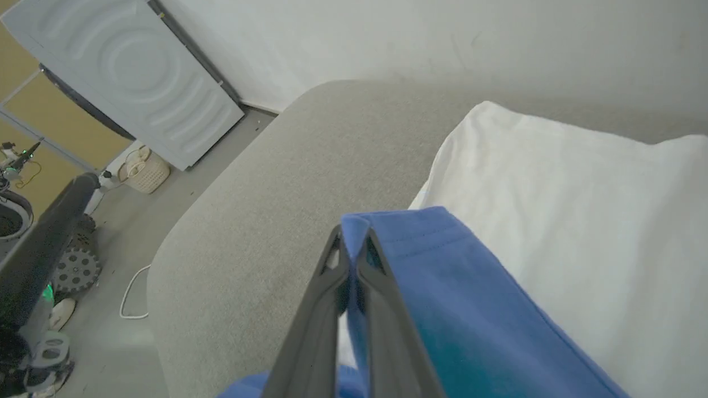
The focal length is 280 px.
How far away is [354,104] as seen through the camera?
41.1cm

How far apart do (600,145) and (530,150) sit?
0.051 meters

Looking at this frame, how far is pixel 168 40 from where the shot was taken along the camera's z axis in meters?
1.084

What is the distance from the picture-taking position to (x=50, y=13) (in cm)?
85.4

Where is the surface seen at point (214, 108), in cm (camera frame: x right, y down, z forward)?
(-64.0, -41.9, 126.9)

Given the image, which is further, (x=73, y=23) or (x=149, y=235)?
(x=149, y=235)

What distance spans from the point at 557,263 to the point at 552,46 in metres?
0.315

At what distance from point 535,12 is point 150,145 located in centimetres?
141.6

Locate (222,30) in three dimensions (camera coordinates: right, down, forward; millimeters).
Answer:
(-459, -590, 954)

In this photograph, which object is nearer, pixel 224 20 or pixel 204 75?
pixel 224 20

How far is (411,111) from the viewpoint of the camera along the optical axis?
0.346 m

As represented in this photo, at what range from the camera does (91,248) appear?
1.304 meters

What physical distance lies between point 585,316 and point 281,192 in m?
0.296

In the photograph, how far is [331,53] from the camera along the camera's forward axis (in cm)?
67.0

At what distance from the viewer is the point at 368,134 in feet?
1.139

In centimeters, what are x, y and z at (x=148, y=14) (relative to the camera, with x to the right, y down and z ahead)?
(-78.5, -70.3, 101.6)

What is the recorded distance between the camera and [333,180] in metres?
0.316

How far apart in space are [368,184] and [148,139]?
129.6 cm

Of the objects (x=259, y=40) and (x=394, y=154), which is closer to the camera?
(x=394, y=154)

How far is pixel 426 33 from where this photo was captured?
1.483 ft

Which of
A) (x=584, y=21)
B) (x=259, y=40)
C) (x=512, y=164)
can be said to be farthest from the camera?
(x=259, y=40)

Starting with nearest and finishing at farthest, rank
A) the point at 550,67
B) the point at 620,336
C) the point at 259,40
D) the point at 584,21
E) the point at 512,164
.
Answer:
the point at 620,336
the point at 512,164
the point at 584,21
the point at 550,67
the point at 259,40

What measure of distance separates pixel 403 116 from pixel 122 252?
151.2cm
